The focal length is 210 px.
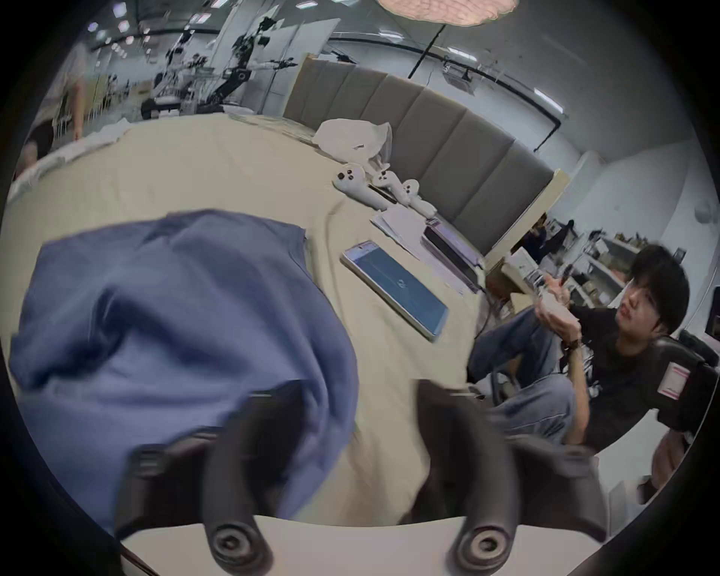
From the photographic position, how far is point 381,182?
516 mm

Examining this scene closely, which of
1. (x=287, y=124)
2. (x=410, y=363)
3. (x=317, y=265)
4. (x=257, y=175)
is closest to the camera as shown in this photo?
(x=410, y=363)

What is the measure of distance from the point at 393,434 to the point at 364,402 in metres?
0.035

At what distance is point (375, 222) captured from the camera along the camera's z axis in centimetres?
34.7

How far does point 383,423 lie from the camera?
14.1 centimetres

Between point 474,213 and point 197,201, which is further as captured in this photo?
point 474,213

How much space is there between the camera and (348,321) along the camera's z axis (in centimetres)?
19.4

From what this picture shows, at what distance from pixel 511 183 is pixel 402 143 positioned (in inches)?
13.94

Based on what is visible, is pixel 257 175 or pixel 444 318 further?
pixel 257 175

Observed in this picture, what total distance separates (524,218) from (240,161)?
2.333 ft

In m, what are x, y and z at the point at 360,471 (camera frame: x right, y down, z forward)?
(0.000, 0.123, 0.108)

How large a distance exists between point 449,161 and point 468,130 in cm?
11.7

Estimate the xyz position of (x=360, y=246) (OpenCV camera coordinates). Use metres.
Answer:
(0.000, -0.055, 0.279)

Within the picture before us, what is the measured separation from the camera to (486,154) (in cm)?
45.2

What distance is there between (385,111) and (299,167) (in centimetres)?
42.7

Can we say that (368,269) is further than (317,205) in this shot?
No

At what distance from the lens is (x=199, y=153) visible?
276mm

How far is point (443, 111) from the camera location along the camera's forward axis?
1.496 ft

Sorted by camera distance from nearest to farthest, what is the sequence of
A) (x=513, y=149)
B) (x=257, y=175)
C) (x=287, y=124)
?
(x=257, y=175) → (x=513, y=149) → (x=287, y=124)

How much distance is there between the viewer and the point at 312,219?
10.98 inches

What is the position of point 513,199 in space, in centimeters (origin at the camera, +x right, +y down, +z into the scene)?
(42.9, -25.0, 46.0)

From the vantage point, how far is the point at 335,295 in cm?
20.7

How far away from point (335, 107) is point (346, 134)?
27.0cm
